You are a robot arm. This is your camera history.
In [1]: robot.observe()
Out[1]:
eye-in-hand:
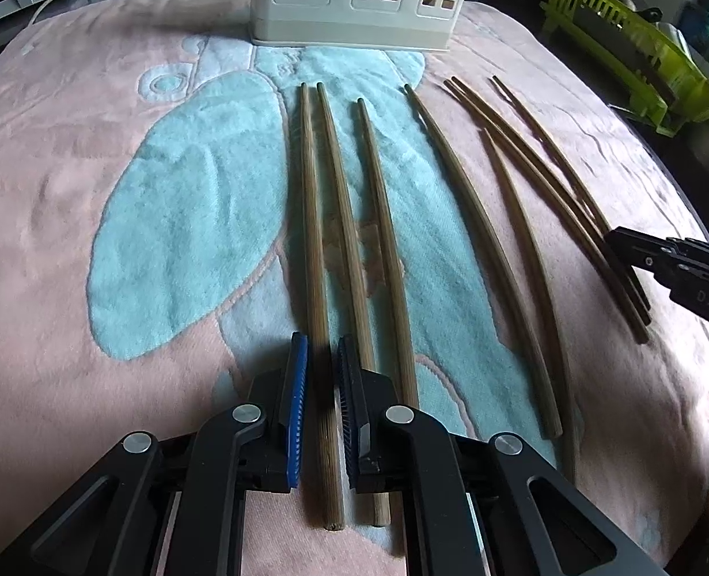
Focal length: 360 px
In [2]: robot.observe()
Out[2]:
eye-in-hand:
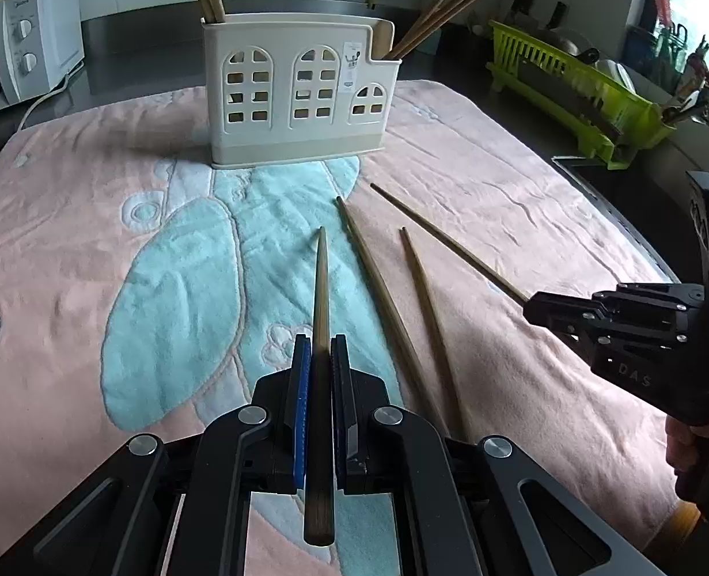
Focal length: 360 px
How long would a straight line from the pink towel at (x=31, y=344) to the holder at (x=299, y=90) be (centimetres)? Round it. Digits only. 30
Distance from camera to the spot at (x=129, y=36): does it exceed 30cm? Yes.
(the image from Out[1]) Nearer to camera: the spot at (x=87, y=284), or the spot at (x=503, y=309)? spot at (x=87, y=284)
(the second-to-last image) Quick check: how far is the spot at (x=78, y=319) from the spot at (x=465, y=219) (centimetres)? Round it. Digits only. 19
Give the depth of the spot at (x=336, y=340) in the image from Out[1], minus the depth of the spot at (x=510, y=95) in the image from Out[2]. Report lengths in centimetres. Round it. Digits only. -59
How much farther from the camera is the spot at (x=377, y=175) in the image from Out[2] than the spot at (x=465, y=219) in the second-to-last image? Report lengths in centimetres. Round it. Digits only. 16
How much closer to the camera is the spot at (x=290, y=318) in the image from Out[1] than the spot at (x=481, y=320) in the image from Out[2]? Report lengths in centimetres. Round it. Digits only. 11
